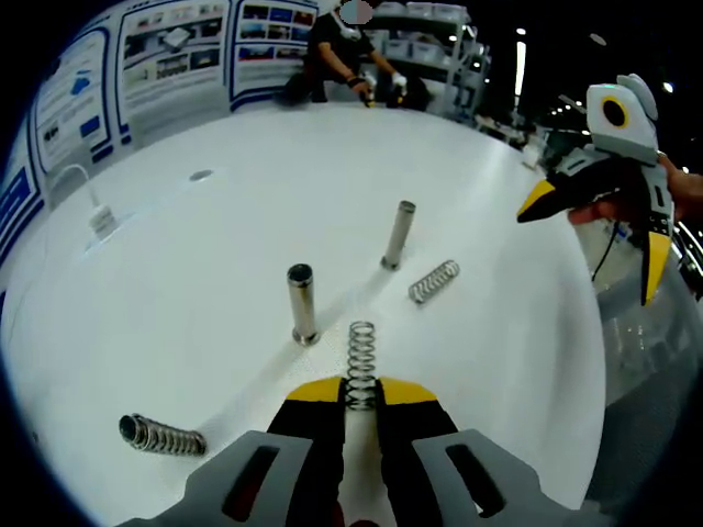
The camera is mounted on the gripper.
Question: Need depth of the loose spring at (434, 280) from the camera. In cm, please. Just the number.
Answer: 16.9

Question: Point (226, 406) vs point (509, 292): is the first one nearer the camera?
Answer: yep

Question: Work out how far the loose spring at (434, 280) is from point (447, 352). In cm, please. Just the number.
Answer: 5.6

Question: Does point (461, 104) or point (250, 177) sit farther from the camera?
Answer: point (461, 104)

Question: I need to know which of point (447, 352) and point (255, 397) is farther from the camera.
Answer: point (447, 352)

Question: distance camera point (189, 304)
In cm, please. Just the number.
Answer: 13.8

